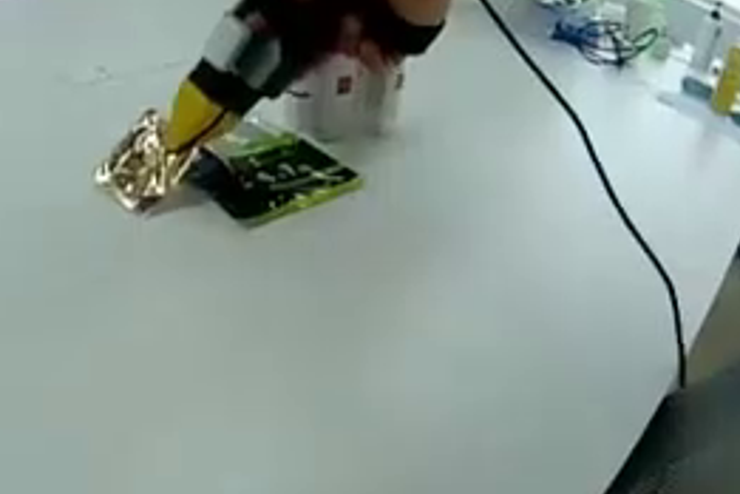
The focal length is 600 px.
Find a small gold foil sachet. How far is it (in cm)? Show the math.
Position in the image: (140, 174)
Endpoints: (117, 197), (166, 142)
Size in pixels = sqrt((166 - 117)^2 + (197 - 142)^2) = 74 px
Real size: about 4.9 cm
Distance from the camera = focal length * real size / size in pixels = 600 * 4.9 / 74 = 39.7 cm
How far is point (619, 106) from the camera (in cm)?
70.0
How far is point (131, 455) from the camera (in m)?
0.232
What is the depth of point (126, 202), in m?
0.377
